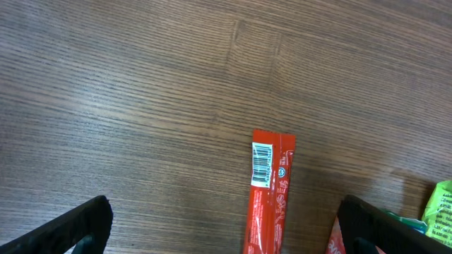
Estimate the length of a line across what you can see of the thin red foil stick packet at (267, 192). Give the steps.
True size ≈ 2.9 cm
Opposite edges: (250, 191), (287, 194)
Apparent size = √((287 − 250)² + (194 − 191)²) = 37 px
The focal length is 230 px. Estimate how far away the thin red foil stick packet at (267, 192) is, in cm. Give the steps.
Depth = focal length × true size / apparent size = 230 × 2.9 / 37 = 18.0 cm
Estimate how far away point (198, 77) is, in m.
0.173
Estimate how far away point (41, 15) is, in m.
0.154
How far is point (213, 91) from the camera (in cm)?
17.4
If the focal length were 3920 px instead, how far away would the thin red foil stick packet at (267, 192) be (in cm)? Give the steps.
Depth = focal length × true size / apparent size = 3920 × 2.9 / 37 = 307.2 cm
